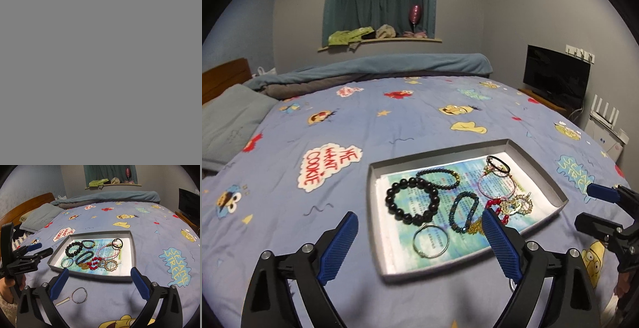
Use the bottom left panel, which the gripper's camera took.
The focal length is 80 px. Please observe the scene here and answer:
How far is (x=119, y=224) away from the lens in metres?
0.40

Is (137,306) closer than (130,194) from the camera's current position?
Yes

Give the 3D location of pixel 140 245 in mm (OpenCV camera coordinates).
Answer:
(153, -7, 256)

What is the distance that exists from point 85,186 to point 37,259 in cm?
240.4

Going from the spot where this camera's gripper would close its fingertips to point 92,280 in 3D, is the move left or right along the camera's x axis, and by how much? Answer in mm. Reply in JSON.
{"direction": "left", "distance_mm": 20}

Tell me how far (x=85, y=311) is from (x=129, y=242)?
0.27 metres

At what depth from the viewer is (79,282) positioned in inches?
7.84

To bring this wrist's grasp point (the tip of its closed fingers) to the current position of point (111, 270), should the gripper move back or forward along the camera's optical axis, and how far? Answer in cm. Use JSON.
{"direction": "forward", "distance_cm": 7.9}

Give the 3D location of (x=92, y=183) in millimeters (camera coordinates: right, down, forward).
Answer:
(-179, -1755, 1600)

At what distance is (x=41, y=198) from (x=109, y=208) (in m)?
1.46

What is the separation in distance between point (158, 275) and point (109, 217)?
1.501 feet

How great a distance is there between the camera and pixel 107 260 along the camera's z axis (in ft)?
0.79

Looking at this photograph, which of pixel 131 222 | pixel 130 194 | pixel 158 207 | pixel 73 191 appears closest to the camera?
pixel 131 222

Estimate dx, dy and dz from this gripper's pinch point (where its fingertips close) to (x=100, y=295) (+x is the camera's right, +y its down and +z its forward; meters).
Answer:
(0.002, 0.079, 0.031)

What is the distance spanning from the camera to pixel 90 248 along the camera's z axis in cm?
30.1

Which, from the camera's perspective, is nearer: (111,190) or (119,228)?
(119,228)

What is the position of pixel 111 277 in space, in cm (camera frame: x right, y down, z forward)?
(2.8, 6.9, 16.5)

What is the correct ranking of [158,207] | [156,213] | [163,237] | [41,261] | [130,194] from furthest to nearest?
[130,194]
[158,207]
[156,213]
[41,261]
[163,237]

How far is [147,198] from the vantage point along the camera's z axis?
752mm

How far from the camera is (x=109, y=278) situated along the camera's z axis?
169mm

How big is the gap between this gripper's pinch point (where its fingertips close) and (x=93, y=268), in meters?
0.10

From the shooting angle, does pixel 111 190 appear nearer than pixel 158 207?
No

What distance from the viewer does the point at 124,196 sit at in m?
0.87

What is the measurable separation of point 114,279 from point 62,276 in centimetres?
12.5

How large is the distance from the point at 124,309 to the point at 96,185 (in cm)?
236.2

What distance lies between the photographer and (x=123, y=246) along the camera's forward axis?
10.50 inches

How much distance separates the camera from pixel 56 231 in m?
0.52
